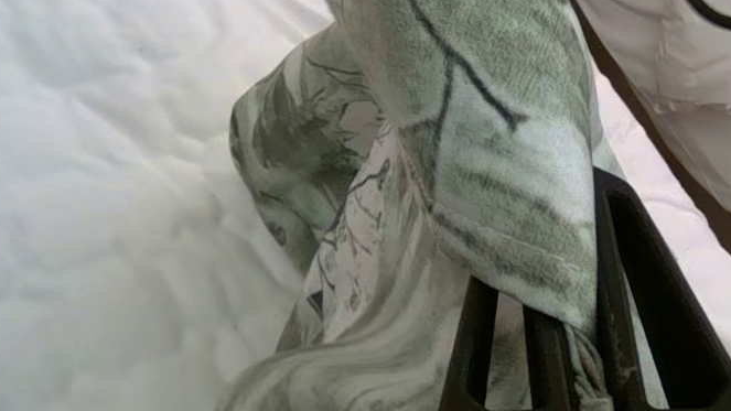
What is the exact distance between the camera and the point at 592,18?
120.8cm

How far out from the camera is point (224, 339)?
440 mm

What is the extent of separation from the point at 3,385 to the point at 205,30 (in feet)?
0.938

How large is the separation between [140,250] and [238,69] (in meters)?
0.167

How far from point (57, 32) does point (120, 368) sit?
24.2 cm

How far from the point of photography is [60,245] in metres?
0.444

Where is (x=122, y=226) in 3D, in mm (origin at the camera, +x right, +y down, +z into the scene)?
(-143, 14, 462)

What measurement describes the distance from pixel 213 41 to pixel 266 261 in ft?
0.622

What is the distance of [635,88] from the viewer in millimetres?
1178

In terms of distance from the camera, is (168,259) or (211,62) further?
(211,62)

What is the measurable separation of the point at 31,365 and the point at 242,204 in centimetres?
15.2

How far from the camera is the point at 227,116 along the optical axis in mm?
535

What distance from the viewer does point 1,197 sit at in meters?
0.449

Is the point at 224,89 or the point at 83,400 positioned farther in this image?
the point at 224,89

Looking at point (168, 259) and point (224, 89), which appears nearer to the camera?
point (168, 259)

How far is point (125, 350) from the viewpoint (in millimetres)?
419

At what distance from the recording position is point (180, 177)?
1.628 feet

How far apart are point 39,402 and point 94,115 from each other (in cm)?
19.2

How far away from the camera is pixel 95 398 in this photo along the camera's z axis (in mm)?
403

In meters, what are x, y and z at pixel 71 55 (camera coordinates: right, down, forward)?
(-0.191, -0.099, 0.517)

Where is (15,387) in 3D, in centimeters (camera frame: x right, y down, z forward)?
(-17.4, 9.3, 39.5)
